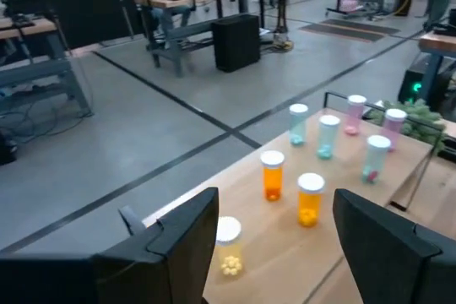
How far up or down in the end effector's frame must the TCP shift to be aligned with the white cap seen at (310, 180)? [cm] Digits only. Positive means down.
6.6

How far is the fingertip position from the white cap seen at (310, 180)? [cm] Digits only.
17.9

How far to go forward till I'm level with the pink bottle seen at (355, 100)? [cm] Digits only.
33.4

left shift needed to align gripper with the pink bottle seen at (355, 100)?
No

